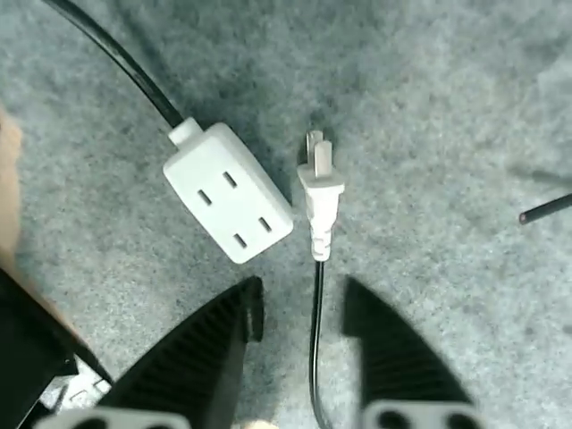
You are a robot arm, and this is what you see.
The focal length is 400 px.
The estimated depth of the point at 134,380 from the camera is 8.5 centimetres.
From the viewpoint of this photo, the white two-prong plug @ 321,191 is 14.7 centimetres away.
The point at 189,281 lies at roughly 18.4 centimetres from the camera.
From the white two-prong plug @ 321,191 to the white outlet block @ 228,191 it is 3.4 centimetres.
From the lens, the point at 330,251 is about 17.8 centimetres away.
